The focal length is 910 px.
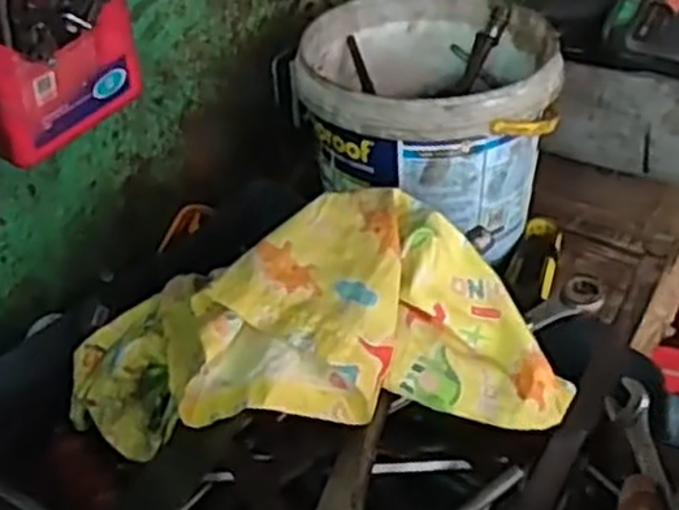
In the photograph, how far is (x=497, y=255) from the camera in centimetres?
75.7

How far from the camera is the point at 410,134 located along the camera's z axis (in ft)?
2.13

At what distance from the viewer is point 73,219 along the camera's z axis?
69.4 centimetres

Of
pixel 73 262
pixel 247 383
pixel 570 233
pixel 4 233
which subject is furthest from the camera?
pixel 570 233

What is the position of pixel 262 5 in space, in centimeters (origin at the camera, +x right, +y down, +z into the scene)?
(-6.8, -21.9, 78.0)

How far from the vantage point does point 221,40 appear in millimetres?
755

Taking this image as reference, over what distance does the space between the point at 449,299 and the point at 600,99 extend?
0.33m

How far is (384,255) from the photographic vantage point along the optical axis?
22.00 inches

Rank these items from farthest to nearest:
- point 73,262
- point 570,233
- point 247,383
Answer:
point 570,233, point 73,262, point 247,383

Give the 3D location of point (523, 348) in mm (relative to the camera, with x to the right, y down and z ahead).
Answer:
(114, 57, 572)

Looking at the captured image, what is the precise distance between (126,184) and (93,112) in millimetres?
144

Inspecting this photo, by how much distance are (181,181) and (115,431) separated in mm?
262

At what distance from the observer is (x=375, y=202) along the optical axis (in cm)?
59.0

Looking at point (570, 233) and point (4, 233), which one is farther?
point (570, 233)

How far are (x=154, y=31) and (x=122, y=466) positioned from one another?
1.066ft

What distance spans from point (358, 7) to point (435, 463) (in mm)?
402

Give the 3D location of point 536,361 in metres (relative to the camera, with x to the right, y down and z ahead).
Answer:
(0.120, 0.064, 0.563)

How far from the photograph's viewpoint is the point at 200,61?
0.74 metres

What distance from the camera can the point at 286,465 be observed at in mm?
561

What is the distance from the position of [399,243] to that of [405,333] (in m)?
0.06

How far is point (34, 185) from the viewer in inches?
25.35

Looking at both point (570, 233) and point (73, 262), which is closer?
point (73, 262)
